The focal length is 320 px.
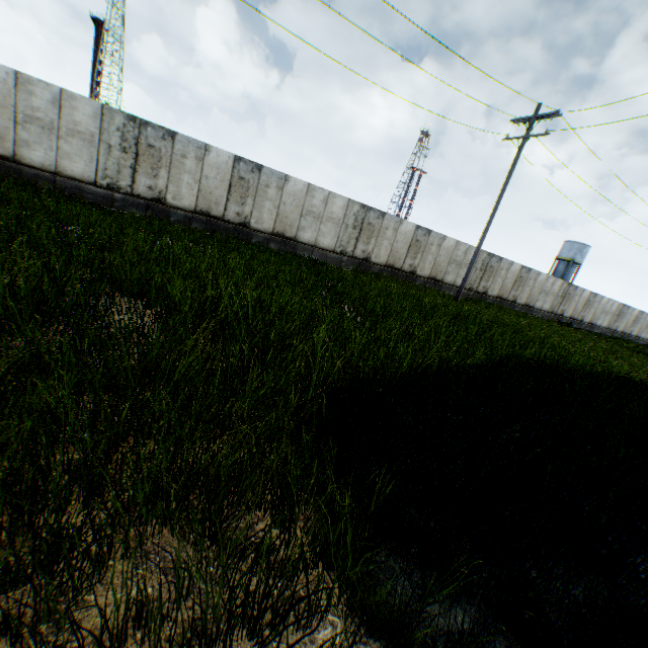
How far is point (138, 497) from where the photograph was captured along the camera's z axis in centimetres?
183

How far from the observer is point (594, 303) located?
31.2 metres

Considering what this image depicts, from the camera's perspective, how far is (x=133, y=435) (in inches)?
90.4

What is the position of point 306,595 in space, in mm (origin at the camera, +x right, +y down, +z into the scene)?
(-76, 1167, 1391)

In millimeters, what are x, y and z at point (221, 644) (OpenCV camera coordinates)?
(-461, 1438, 1454)

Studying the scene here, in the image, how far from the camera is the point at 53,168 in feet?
39.8

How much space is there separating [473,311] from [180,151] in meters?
14.3

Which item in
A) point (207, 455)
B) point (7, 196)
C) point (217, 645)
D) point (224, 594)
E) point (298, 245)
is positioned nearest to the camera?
point (217, 645)

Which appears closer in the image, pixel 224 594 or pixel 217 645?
pixel 217 645

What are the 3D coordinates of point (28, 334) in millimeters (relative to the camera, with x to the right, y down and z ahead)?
(-2425, 87, 2662)

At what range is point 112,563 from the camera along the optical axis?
163 centimetres

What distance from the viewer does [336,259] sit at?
59.9ft

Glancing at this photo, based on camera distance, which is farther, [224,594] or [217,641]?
[224,594]

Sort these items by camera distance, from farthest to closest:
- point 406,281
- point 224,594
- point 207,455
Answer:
point 406,281 → point 207,455 → point 224,594

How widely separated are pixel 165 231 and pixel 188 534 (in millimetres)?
11150

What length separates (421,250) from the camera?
2048 cm

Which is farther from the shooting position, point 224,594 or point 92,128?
point 92,128

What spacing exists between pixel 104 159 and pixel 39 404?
47.5 feet

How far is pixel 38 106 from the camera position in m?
11.4

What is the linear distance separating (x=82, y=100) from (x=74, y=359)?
1418 cm

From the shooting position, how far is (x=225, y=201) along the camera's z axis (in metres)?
14.9

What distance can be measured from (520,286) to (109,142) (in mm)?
27631

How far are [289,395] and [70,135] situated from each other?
1492 centimetres
